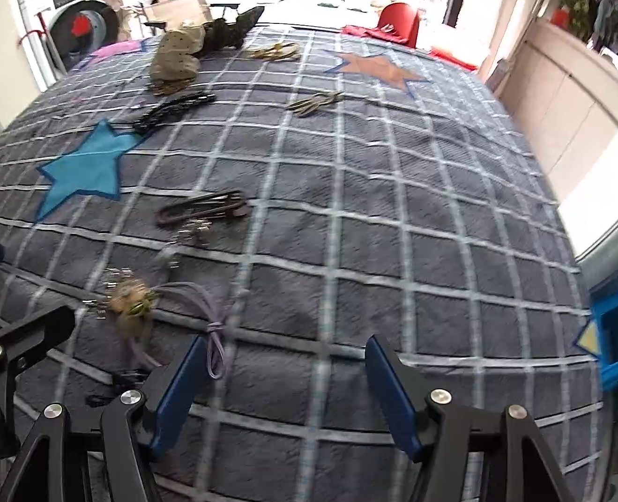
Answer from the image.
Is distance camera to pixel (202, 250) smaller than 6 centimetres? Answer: No
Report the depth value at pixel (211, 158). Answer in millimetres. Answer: 183 millimetres
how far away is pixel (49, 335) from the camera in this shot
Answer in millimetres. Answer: 80 millimetres
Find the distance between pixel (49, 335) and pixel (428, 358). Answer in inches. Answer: 6.8 inches
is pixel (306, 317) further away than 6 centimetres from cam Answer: Yes
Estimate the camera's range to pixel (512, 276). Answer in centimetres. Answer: 15.8 centimetres
